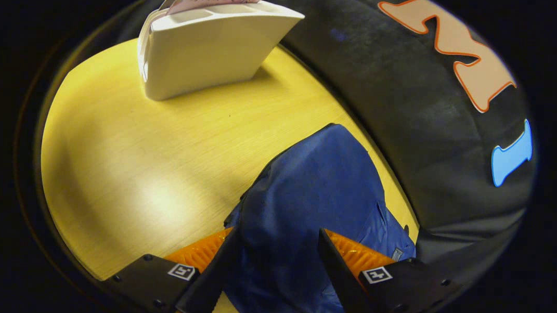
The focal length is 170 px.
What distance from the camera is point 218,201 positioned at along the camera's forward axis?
19.3 cm

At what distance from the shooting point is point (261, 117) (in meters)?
0.280

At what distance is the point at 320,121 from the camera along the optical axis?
14.12 inches

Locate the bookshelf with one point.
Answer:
(203, 55)

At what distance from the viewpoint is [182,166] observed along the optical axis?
0.613 feet

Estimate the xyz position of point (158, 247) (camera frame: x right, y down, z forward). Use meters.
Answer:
(-0.146, 0.121, 0.131)

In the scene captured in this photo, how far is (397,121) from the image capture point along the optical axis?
1.168 feet

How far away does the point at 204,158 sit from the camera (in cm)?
20.6

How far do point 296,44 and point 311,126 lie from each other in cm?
31.3

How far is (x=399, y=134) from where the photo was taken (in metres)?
0.375

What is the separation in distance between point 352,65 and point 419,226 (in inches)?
31.84

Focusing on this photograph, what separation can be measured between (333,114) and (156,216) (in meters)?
0.428

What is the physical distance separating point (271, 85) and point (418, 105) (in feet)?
1.192

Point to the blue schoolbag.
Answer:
(312, 195)

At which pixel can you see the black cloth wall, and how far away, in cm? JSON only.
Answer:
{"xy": [421, 143], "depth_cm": 33.6}

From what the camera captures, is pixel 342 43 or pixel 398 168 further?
pixel 398 168

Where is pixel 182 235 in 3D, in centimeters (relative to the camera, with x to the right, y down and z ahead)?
(-11.6, 10.5, 15.4)

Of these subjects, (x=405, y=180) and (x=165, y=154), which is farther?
(x=405, y=180)

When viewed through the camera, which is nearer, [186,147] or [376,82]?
[186,147]

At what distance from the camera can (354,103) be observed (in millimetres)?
415
